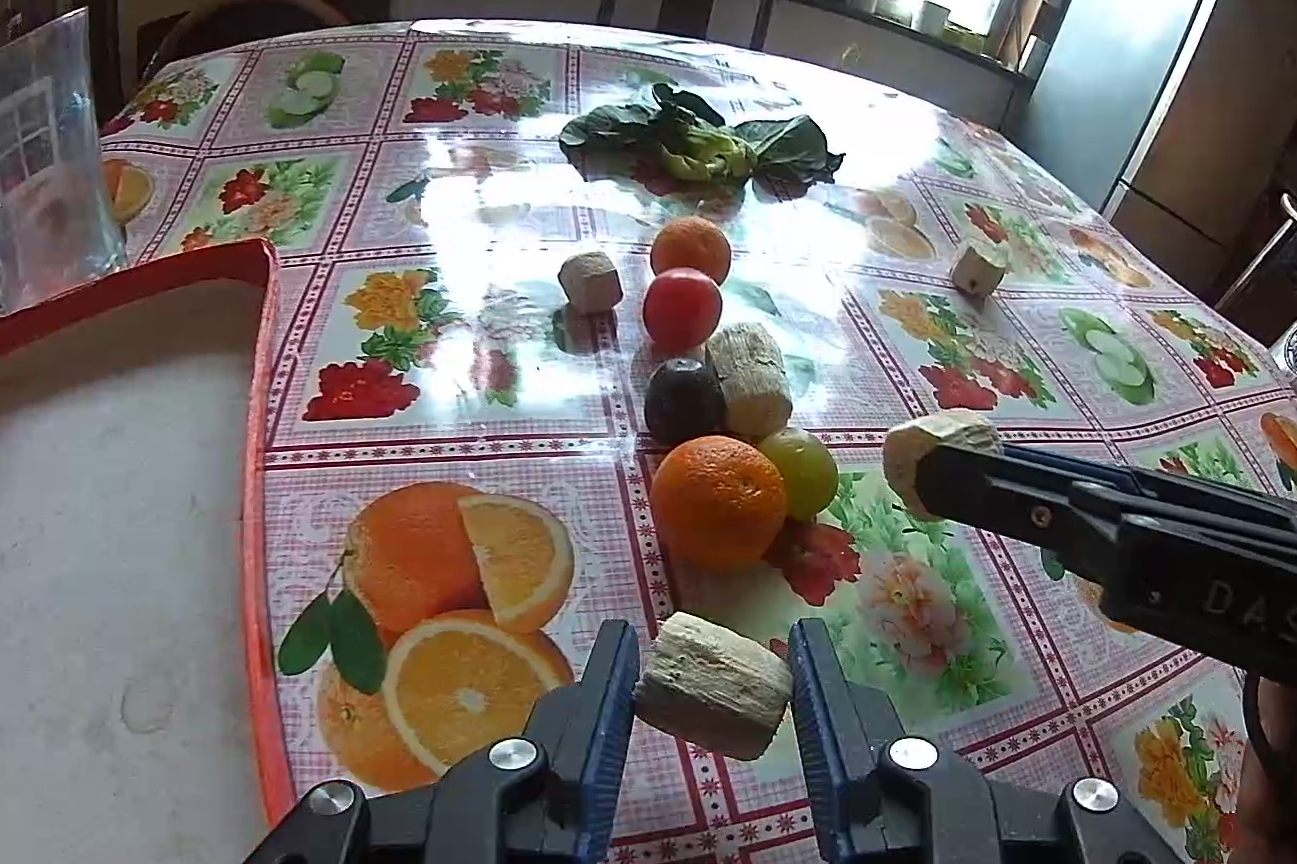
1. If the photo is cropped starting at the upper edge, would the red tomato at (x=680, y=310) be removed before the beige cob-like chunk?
Yes
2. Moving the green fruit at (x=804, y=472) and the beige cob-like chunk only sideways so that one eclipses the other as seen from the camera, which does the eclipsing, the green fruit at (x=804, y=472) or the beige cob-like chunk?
The beige cob-like chunk
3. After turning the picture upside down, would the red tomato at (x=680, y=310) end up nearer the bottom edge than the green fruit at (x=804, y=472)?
Yes
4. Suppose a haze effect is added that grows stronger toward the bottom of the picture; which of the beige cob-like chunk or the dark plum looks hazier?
The beige cob-like chunk
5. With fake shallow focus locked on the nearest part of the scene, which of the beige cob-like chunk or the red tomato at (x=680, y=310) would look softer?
The red tomato
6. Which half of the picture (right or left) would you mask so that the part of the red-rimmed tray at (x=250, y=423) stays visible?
Right
